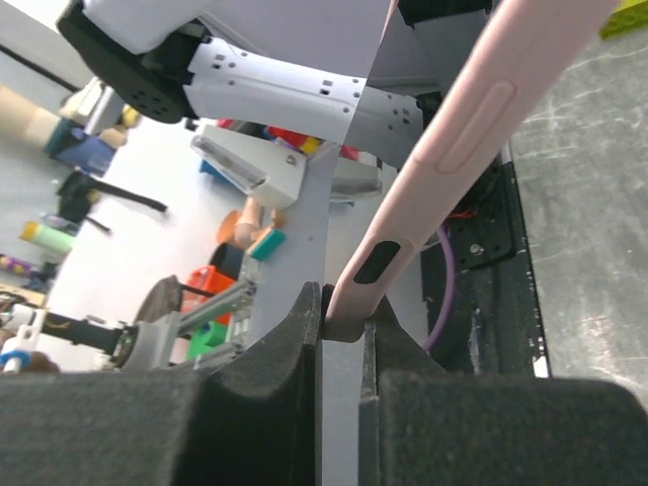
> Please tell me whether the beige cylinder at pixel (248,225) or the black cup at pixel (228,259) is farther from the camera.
The black cup is the more distant one.
